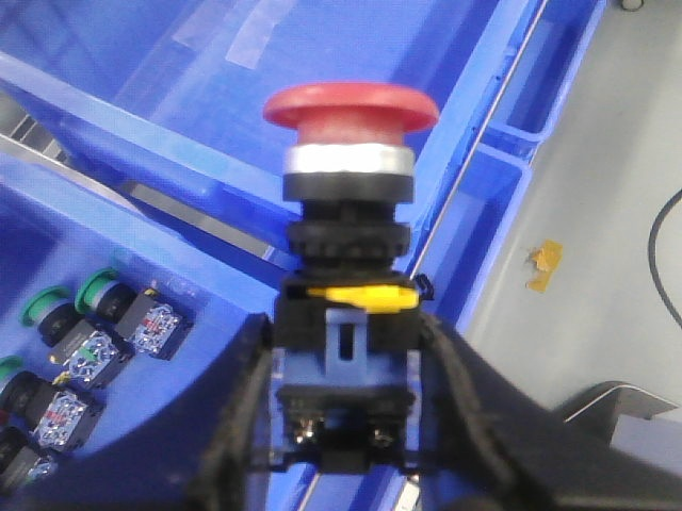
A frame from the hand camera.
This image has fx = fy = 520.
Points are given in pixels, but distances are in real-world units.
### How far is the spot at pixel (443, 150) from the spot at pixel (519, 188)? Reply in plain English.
The distance from the spot at pixel (443, 150) to the spot at pixel (519, 188) is 26.0 inches.

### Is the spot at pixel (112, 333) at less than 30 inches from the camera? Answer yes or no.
yes

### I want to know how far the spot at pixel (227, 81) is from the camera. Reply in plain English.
The spot at pixel (227, 81) is at a depth of 19.4 inches.

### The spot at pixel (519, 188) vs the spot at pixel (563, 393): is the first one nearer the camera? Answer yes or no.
yes

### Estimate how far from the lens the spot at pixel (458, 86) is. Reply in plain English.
In this image, the depth of the spot at pixel (458, 86) is roughly 11.3 inches.

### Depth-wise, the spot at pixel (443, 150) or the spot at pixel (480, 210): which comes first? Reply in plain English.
Weighing the spot at pixel (443, 150) against the spot at pixel (480, 210) for camera distance, the nearer is the spot at pixel (443, 150).

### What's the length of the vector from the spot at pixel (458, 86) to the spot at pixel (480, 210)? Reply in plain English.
In the real scene, the spot at pixel (458, 86) and the spot at pixel (480, 210) are separated by 32.8 inches, point to point.

